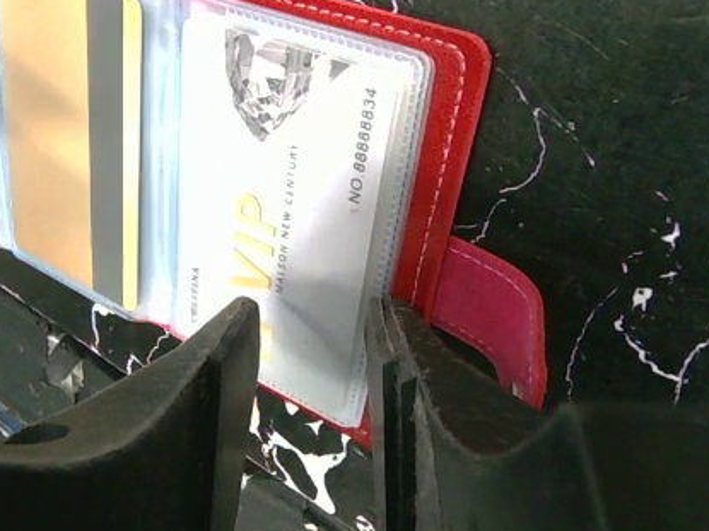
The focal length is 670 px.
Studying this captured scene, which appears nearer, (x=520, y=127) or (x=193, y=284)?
(x=520, y=127)

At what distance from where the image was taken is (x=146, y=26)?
0.494 ft

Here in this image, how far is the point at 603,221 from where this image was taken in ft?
0.403

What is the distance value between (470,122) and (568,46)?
22 mm

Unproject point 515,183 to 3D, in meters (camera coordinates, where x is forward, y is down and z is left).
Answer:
(0.129, -0.016, -0.031)

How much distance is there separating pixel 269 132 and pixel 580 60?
6.4 cm

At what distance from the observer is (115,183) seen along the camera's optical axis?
0.174 meters

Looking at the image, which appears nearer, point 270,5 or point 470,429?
point 470,429

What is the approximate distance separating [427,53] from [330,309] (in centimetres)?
6.1

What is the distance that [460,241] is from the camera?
13.8 centimetres

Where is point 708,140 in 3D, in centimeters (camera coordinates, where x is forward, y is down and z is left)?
(10.9, -2.0, -5.8)

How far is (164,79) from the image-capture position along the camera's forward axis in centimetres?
15.3

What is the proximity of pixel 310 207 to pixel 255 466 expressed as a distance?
102 millimetres

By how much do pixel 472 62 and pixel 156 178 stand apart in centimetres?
8.5

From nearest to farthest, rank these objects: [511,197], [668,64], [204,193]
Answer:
[668,64]
[511,197]
[204,193]

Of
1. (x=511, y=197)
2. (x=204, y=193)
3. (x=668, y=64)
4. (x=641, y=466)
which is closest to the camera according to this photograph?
(x=641, y=466)

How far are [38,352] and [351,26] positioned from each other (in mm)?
199

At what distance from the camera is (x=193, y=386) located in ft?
0.301

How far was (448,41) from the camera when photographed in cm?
12.4

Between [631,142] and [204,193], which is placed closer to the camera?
[631,142]

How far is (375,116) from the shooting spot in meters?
0.130

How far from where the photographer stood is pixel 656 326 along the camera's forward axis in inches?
4.92

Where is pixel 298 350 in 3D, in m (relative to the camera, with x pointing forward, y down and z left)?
(0.164, 0.021, 0.014)
